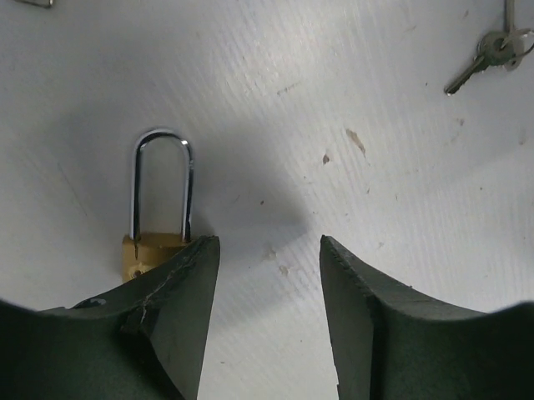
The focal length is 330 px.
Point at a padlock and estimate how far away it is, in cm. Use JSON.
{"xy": [145, 249], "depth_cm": 13.5}
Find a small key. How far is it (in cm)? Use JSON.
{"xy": [492, 54], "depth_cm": 14.7}
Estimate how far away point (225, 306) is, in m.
0.168
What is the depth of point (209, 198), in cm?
14.4
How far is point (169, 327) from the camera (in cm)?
8.4
